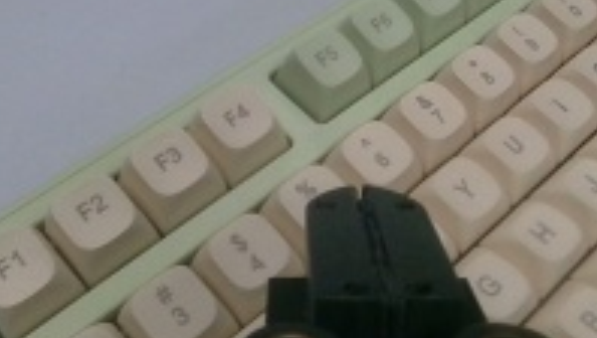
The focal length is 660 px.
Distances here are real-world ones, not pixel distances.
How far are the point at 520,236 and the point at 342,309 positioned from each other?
0.081 metres

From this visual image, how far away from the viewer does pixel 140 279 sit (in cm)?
13.3

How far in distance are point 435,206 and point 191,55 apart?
0.105m

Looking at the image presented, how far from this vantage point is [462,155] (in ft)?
0.509

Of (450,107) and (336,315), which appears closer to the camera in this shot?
(336,315)

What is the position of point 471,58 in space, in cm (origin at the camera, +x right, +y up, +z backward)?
(4.3, 2.7, -16.6)

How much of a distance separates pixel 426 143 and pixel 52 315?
0.089 m

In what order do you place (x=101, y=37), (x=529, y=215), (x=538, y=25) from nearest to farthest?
1. (x=529, y=215)
2. (x=538, y=25)
3. (x=101, y=37)

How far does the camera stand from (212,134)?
14.5 cm

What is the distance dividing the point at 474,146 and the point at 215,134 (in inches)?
2.39

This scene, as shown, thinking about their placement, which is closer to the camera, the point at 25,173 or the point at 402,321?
the point at 402,321

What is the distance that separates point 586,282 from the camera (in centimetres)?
13.7

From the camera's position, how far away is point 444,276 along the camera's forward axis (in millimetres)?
76

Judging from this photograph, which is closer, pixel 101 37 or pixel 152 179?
pixel 152 179

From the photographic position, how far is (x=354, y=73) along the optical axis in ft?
0.525

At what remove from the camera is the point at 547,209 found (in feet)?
0.478

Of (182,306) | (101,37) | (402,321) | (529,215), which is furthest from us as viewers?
(101,37)

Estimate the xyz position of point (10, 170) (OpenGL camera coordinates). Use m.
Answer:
(-0.082, -0.001, -0.184)

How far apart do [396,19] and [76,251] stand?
0.097 metres

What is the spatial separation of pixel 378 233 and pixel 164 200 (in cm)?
6.4

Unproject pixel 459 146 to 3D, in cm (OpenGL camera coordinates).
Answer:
(3.9, 0.5, -15.8)

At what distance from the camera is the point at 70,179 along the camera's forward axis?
142 mm

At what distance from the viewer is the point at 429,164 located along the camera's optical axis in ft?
0.504
